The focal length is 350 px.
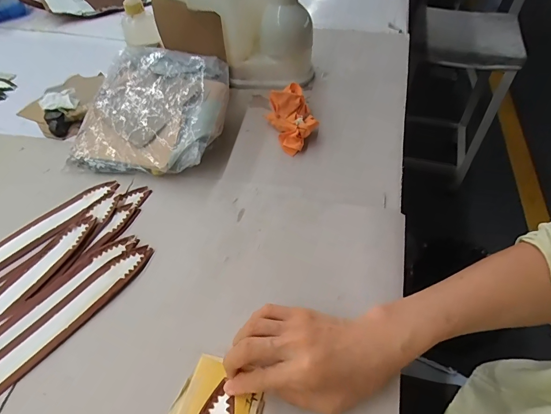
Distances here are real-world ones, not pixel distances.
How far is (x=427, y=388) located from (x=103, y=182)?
527mm

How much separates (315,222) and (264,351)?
176 millimetres

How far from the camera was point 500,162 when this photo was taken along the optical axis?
1.325 metres

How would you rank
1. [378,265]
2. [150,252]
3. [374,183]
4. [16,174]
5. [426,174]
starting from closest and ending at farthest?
[378,265]
[150,252]
[374,183]
[16,174]
[426,174]

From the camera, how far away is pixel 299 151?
0.493 meters

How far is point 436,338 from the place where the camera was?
296 mm

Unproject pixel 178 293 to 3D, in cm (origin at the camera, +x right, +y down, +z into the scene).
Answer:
(-10.2, 9.1, 36.6)

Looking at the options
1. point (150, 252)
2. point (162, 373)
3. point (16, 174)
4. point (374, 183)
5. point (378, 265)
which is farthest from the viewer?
point (16, 174)

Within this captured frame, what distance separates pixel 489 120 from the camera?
1.203m

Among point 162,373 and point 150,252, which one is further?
point 150,252

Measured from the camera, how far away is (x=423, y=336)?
294 mm

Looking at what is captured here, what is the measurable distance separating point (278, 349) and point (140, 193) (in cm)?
28.9

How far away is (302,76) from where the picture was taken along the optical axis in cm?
59.7

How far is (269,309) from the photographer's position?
31.8cm

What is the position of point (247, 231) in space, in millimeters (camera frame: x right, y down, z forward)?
(-33, 29, 412)

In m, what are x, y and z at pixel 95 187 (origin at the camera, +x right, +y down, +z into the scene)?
(-0.248, -0.027, 0.476)

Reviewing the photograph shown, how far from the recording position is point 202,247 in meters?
0.407

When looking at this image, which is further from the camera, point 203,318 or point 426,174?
point 426,174

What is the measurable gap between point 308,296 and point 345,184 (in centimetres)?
16.3

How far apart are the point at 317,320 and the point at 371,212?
16.2cm

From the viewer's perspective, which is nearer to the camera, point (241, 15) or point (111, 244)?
point (111, 244)

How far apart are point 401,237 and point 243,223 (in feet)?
0.603

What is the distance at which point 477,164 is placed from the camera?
1312 mm
